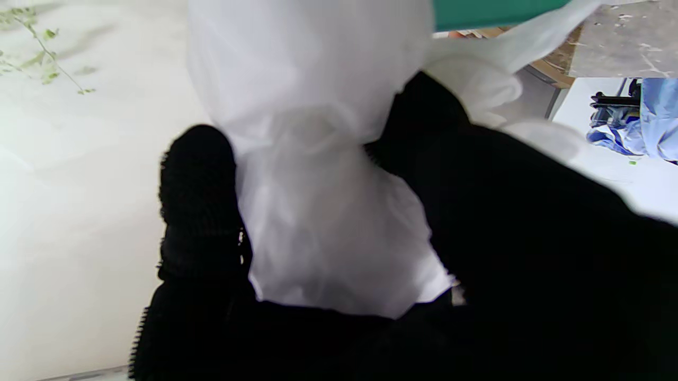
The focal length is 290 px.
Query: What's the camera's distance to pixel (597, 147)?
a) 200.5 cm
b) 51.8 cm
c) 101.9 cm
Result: c
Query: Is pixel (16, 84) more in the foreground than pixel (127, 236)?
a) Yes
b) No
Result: a
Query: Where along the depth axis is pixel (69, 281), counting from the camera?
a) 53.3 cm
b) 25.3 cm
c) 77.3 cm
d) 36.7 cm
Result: d
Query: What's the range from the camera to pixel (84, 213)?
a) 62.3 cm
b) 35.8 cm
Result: b
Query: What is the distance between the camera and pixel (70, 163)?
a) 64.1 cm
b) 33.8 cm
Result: b
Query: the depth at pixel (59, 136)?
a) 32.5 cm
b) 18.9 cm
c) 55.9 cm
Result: a
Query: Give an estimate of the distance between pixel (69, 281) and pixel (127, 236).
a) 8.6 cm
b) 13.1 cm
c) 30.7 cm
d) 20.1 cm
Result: a
